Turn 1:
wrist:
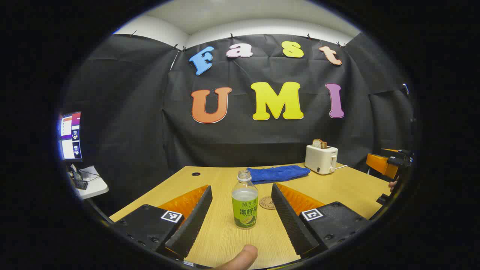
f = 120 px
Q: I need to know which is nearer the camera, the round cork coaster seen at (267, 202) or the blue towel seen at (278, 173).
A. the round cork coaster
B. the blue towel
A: A.
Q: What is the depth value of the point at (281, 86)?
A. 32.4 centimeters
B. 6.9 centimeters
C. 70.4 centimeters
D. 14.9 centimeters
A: C.
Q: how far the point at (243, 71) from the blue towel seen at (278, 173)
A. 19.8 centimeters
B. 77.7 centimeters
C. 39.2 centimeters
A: B.
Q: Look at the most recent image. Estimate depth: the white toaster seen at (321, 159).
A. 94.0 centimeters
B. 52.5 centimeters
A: B.
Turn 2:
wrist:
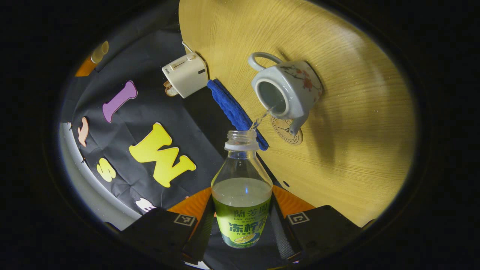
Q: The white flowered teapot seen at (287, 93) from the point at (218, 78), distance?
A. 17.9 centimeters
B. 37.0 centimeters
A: B.
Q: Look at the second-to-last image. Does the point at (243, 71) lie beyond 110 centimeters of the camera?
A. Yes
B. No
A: B.
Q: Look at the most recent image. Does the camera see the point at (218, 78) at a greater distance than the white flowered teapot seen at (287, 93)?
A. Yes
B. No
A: A.
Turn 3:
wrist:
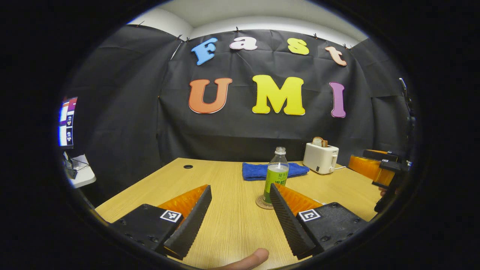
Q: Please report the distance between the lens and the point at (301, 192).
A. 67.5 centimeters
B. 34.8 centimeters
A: B.
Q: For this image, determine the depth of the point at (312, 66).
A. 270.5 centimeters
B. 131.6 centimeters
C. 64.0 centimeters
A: C.
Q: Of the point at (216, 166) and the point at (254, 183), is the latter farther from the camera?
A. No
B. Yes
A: A.
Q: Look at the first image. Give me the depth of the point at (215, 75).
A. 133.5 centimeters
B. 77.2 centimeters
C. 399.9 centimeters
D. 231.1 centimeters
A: B.
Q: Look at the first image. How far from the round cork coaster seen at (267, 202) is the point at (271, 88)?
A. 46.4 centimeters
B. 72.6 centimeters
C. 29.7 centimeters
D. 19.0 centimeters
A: B.
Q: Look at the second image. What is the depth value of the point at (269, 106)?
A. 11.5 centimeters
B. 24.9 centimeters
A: A.
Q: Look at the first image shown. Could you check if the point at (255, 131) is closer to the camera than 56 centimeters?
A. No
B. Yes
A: A.
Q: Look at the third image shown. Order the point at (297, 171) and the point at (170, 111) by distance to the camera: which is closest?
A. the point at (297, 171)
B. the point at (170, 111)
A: A.
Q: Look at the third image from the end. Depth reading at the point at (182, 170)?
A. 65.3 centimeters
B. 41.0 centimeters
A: A.
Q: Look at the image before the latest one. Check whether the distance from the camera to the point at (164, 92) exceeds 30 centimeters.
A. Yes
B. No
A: A.
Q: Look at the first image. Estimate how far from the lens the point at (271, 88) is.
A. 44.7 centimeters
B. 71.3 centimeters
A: B.
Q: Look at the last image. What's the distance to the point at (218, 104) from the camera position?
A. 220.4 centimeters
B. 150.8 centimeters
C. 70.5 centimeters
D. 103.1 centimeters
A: C.
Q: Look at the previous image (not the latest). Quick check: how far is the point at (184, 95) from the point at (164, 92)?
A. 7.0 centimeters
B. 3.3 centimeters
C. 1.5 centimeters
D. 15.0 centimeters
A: D.
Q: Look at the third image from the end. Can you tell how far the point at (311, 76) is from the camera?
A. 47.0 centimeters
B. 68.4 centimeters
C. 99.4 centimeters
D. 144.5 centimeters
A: B.
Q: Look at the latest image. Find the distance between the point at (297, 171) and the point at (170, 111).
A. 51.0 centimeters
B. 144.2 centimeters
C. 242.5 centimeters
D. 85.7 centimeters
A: D.
